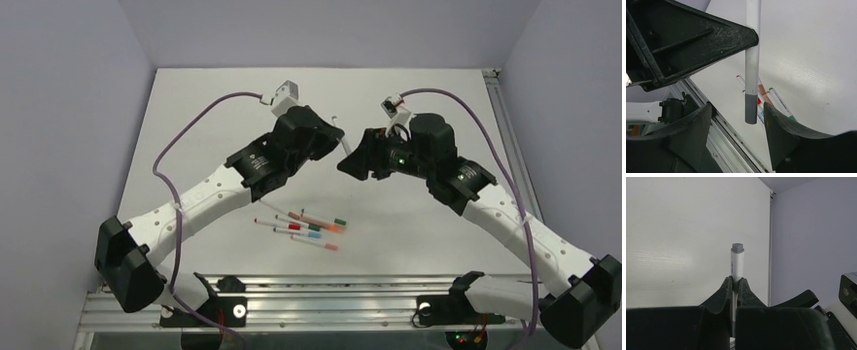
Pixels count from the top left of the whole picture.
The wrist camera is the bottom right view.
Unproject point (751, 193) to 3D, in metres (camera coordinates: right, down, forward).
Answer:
(0.039, -0.318, 0.616)

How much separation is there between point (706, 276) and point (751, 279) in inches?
9.03

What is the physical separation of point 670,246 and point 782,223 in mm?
581

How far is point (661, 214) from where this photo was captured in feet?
1.11

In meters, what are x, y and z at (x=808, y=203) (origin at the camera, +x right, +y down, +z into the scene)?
(0.316, -0.294, 0.666)

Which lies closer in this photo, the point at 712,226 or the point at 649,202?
the point at 649,202

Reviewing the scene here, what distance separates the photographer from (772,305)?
2.441 ft

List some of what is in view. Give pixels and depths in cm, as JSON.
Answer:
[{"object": "white pen", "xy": [736, 265], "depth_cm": 13.3}, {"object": "rail", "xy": [770, 249], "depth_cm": 74.4}]

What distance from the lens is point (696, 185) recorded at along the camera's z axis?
412 millimetres

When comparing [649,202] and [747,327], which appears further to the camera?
[649,202]

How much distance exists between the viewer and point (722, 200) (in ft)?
1.60

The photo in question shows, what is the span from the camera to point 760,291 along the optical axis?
0.65m

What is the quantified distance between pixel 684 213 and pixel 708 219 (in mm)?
75

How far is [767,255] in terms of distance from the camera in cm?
70.6

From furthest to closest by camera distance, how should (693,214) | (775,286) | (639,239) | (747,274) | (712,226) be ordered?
1. (775,286)
2. (747,274)
3. (712,226)
4. (693,214)
5. (639,239)

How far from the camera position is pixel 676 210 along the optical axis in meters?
0.37

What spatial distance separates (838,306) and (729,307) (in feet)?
0.53

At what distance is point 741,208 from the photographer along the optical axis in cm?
56.2
